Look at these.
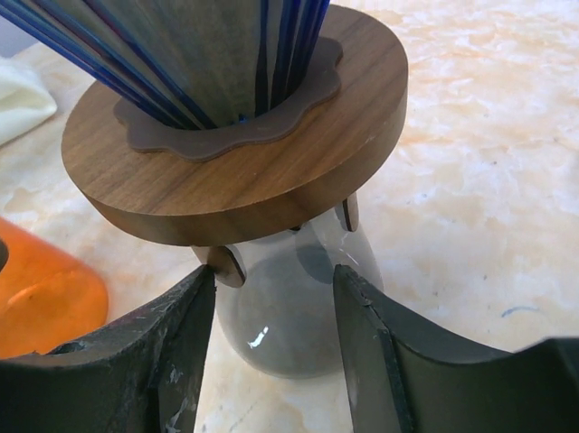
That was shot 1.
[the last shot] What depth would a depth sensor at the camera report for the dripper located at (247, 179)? roughly 8.4 cm
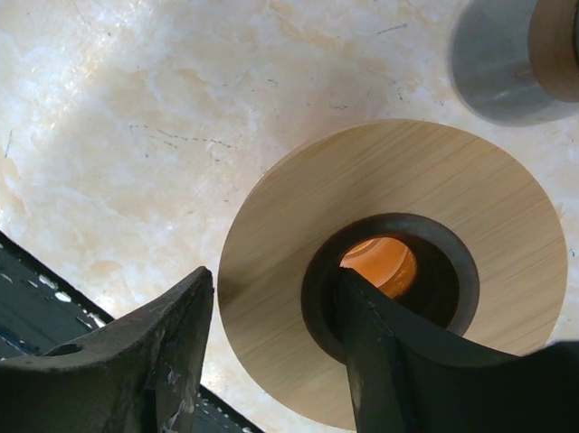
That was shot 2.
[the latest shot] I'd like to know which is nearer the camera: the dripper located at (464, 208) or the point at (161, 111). the dripper located at (464, 208)
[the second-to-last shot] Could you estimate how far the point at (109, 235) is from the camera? roughly 28.5 cm
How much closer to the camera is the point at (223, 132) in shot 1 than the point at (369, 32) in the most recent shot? 15.0 cm
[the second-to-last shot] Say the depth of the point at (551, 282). roughly 20.2 cm
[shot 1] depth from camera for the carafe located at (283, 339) roughly 19.4 cm
